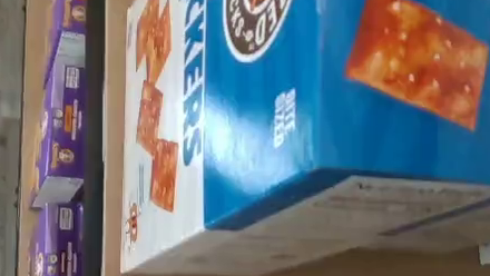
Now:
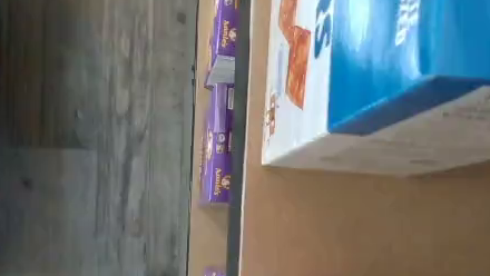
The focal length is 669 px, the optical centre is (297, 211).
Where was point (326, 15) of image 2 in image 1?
[195, 128]
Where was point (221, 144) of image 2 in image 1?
[53, 265]
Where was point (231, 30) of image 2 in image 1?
[60, 152]
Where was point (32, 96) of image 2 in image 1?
out of view
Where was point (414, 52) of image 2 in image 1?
[294, 151]
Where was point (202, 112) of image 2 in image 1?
[27, 236]
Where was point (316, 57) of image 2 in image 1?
[187, 164]
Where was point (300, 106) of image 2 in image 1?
[169, 209]
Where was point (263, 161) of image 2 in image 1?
[122, 270]
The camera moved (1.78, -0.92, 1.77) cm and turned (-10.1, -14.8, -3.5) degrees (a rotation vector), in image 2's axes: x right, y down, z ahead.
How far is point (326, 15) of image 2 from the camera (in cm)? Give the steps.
Match in image 1: (195, 128)
Lens distortion: small
With the camera's turn undone = (195, 128) rotated by (10.1, 14.8, 3.5) degrees = (378, 3)
Shift in x = 378 - 326 = 52 px
Pixels from centre = 378 - 297 = 81 px
Depth = (focal length * move right - pixels from centre * move ahead) / shift = (669 * 1.78 - 81 * 1.77) / 52 = (1190.82 - 143.37) / 52 = 1047.45 / 52 = 20.1 cm
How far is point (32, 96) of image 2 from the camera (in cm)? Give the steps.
Match in image 1: out of view, so can't triangulate
Depth by eye ~ 99.0 cm
